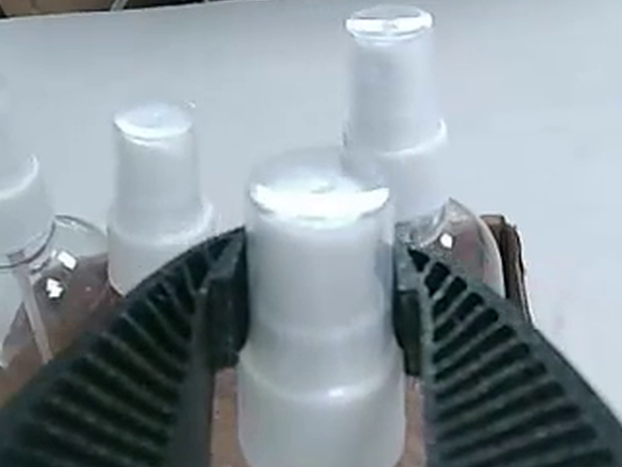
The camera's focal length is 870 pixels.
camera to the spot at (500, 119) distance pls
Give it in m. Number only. 0.367
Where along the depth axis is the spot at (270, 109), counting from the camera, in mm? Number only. 412
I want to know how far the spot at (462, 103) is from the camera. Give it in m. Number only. 0.381
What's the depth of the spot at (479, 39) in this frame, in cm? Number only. 41.0
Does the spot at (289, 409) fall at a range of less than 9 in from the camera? yes
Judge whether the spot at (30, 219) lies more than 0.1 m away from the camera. yes
